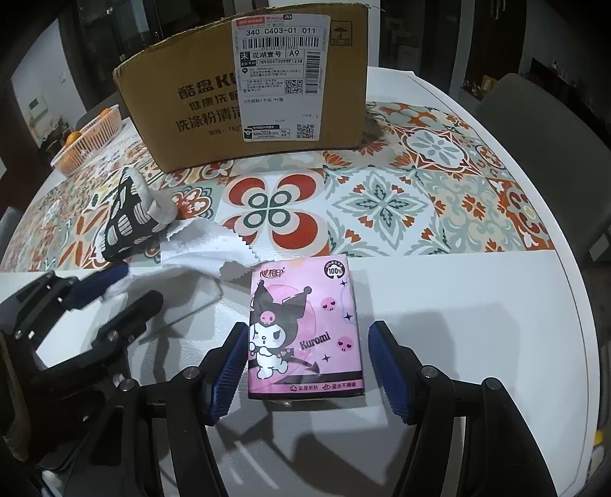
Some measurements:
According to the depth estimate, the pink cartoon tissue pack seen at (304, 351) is 9.8 cm from the camera.
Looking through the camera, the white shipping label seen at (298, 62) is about 13.6 cm away.
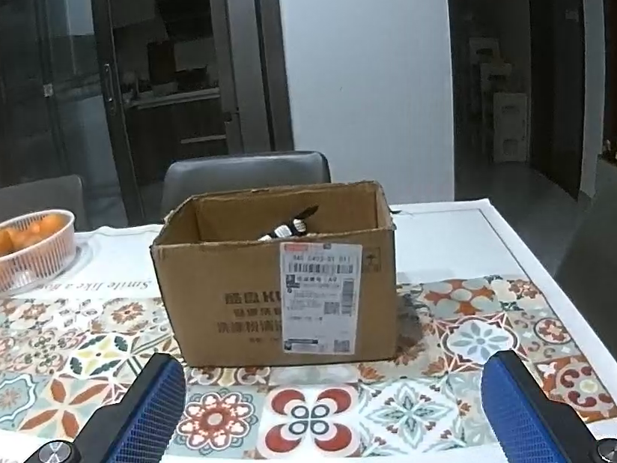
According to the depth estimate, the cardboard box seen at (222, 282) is 43.1 cm from the camera.
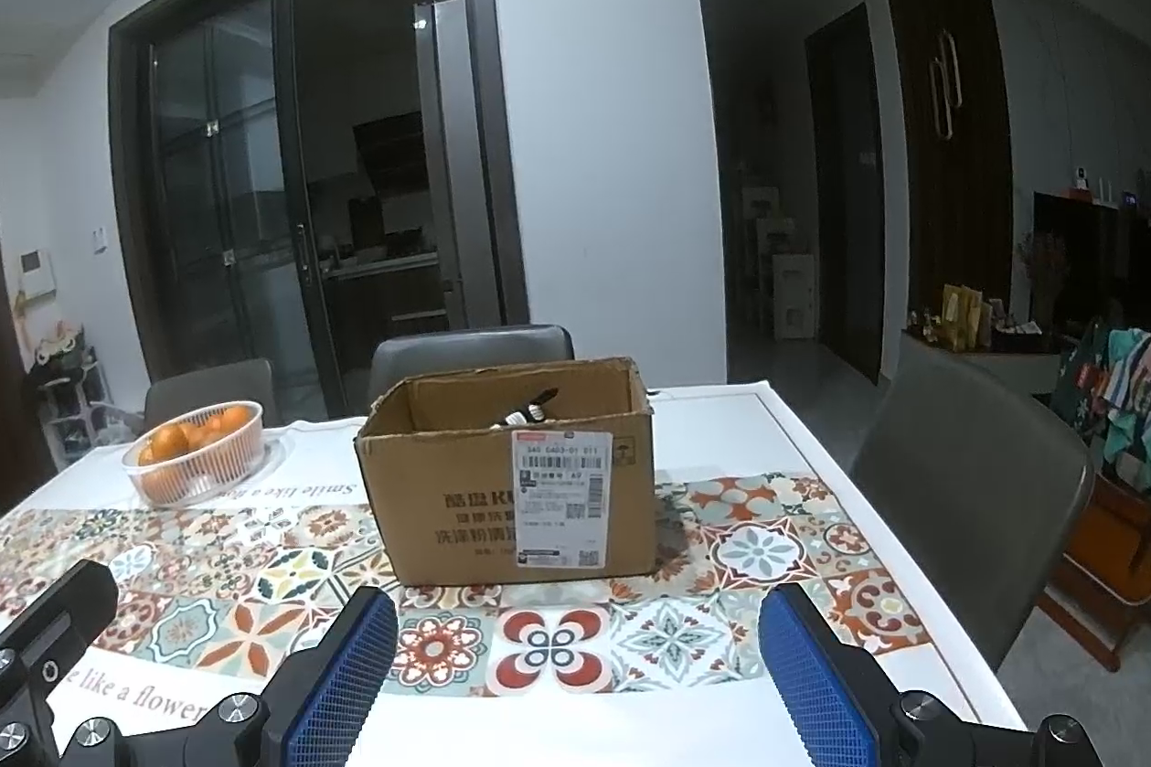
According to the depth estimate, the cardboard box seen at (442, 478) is 43.1 cm from the camera.
